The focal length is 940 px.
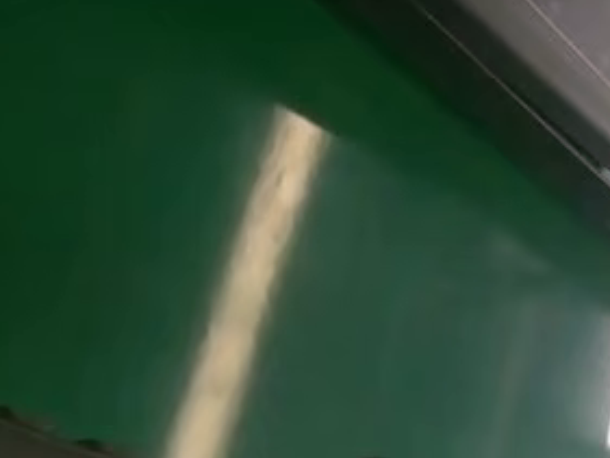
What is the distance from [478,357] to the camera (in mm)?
566

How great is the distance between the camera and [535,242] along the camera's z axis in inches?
23.31

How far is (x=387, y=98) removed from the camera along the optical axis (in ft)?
1.643

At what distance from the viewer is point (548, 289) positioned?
1.989ft

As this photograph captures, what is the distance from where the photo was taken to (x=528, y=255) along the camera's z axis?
0.589 meters

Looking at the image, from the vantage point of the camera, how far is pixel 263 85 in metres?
0.450

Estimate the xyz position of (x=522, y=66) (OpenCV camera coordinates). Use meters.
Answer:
(0.104, -0.078, 0.443)

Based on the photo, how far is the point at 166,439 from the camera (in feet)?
1.408

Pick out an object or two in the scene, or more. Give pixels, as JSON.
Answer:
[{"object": "green belt", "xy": [92, 202]}]

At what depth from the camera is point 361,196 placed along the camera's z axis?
19.47 inches
